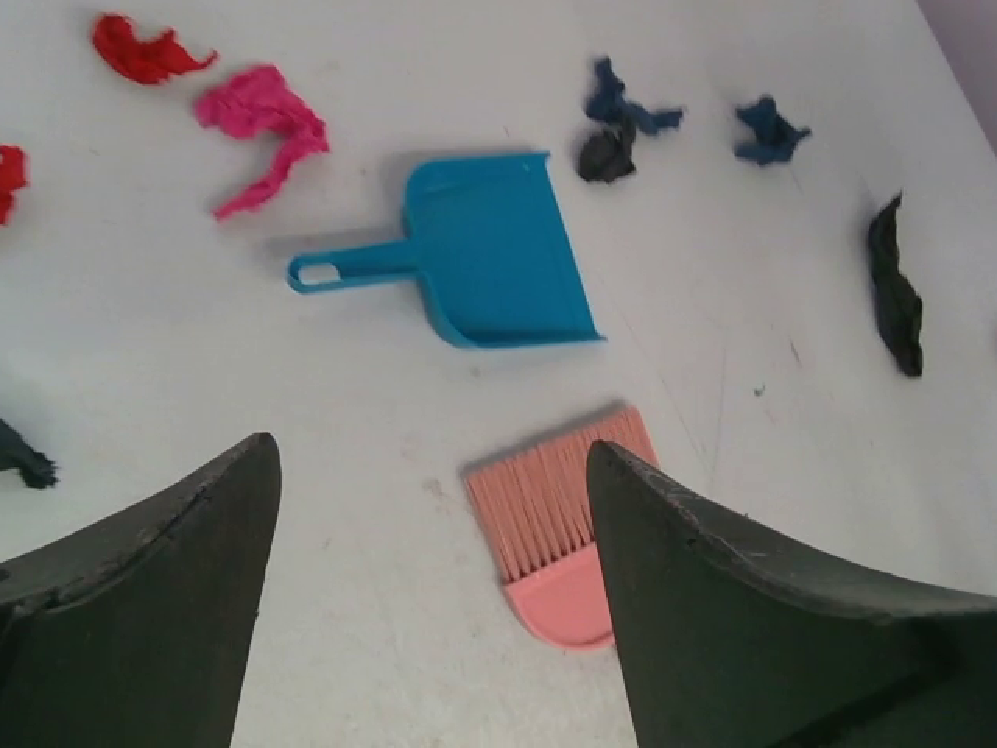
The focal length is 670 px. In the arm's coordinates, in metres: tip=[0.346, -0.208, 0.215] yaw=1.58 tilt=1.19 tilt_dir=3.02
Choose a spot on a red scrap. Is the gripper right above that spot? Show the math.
Red scrap: at (153, 61)
Going straight down, the gripper lands at: (309, 524)
Gap right in the image: about -0.098 m
Gap up in the image: about 0.242 m
Image right, in the arm's axes = (cos(yaw), sin(yaw)) = (cos(1.58), sin(1.58)) = (-0.009, 1.000)
Image up, in the arm's axes = (-sin(yaw), cos(yaw)) = (-1.000, -0.009)
Move = gap right * image right + gap up * image up = -0.098 * (-0.009, 1.000) + 0.242 * (-1.000, -0.009) = (-0.241, -0.100) m
New position = tip + move = (0.346, -0.208) + (-0.241, -0.100) = (0.105, -0.308) m
Length of the move = sqrt((-0.241)^2 + (-0.100)^2) = 0.261 m
Lined up (within 0.02 m)? 0.261 >= 0.02, so no
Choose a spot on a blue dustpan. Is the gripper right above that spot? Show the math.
Blue dustpan: at (483, 253)
Going straight down, the gripper lands at: (309, 524)
Gap right in the image: about 0.095 m
Gap up in the image: about 0.161 m
Image right, in the arm's axes = (cos(yaw), sin(yaw)) = (cos(1.58), sin(1.58)) = (-0.009, 1.000)
Image up, in the arm's axes = (-sin(yaw), cos(yaw)) = (-1.000, -0.009)
Move = gap right * image right + gap up * image up = 0.095 * (-0.009, 1.000) + 0.161 * (-1.000, -0.009) = (-0.162, 0.094) m
New position = tip + move = (0.346, -0.208) + (-0.162, 0.094) = (0.184, -0.114) m
Length of the move = sqrt((-0.162)^2 + 0.094^2) = 0.187 m
Lined up (within 0.02 m)? 0.187 >= 0.02, so no
